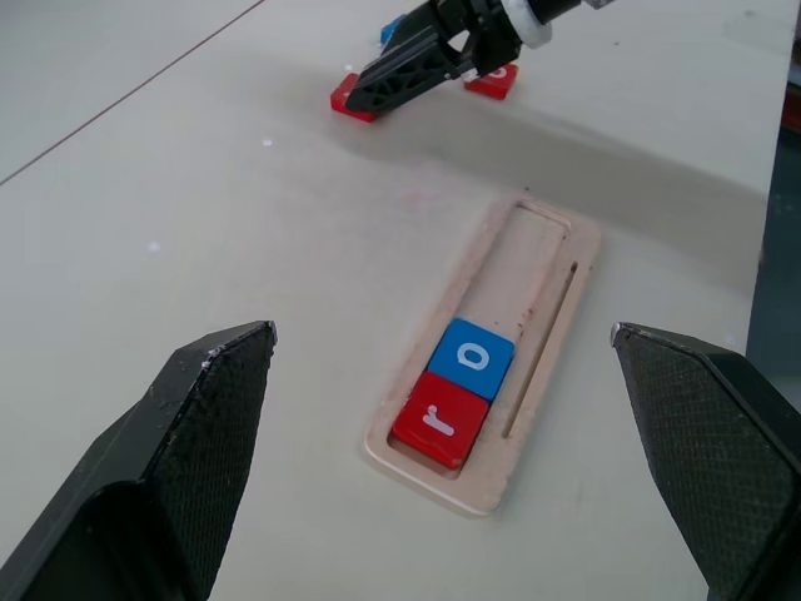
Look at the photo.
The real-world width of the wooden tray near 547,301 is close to 60 millimeters.
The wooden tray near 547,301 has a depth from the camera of 245 millimeters.
